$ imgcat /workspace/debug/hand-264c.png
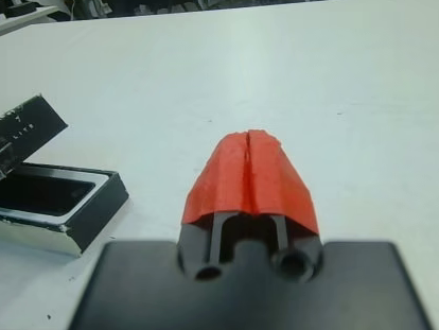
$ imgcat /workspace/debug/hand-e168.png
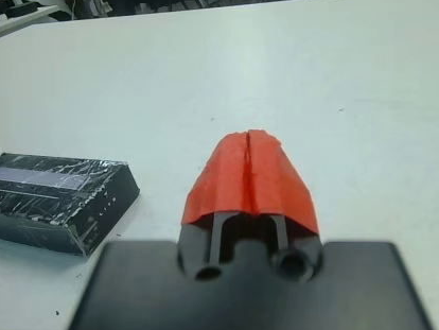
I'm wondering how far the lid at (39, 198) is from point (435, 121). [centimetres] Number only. 26.2
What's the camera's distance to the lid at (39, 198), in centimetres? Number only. 19.2
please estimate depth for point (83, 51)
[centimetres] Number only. 54.5
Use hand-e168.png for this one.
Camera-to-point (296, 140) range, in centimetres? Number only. 22.8
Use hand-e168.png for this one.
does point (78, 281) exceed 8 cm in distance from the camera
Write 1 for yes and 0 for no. 1
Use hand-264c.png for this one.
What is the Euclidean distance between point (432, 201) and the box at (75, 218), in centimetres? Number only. 19.1
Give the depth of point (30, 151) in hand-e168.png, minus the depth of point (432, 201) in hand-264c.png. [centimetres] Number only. 13.6
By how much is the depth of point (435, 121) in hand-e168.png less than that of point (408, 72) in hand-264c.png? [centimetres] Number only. 7.0
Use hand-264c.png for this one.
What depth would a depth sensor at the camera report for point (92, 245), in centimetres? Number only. 18.4
